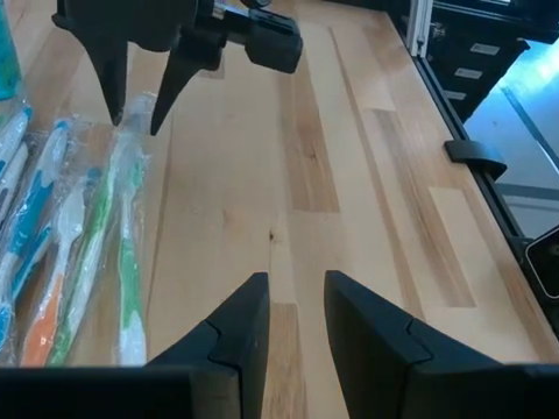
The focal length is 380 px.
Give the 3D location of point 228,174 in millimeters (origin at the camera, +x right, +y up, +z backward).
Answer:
(-39, 27, -289)

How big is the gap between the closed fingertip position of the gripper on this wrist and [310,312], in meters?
0.133

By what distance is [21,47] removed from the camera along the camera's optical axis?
326 mm

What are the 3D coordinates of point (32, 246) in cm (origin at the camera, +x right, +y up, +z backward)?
(-14.1, -2.1, -20.7)

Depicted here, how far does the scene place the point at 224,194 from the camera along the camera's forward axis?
0.904 ft

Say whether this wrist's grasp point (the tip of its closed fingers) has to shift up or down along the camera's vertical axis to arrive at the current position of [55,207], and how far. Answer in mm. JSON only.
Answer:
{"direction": "up", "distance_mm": 21}

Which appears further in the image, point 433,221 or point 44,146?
point 433,221

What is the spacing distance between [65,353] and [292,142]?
227 mm

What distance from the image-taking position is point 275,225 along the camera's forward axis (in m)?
0.270

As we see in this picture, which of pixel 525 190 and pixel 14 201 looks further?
pixel 525 190

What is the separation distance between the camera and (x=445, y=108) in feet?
1.359

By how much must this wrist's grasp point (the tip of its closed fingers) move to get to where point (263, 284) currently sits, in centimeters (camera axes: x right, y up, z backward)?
(-1.0, 0.1, 1.6)

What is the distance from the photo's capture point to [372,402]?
7.2 centimetres

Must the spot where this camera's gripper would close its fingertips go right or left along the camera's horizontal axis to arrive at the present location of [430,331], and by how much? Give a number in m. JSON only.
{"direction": "right", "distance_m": 0.022}

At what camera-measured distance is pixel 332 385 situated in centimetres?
21.1

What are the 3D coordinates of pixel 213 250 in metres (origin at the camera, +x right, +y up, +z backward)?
(-0.043, -0.027, -0.246)

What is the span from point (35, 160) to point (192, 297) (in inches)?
5.58

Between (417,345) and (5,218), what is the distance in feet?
0.767

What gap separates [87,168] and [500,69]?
63.5 cm

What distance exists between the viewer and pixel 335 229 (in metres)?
0.279

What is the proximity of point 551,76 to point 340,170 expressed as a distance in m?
2.824

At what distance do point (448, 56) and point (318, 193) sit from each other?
438 millimetres

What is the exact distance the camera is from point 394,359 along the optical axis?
0.206 feet

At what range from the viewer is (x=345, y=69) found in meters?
0.420

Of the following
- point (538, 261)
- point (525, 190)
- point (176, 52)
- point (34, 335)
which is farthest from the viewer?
point (525, 190)

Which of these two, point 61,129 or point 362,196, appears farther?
point 362,196

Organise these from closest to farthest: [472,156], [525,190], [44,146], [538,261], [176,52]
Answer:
[176,52] → [44,146] → [538,261] → [472,156] → [525,190]
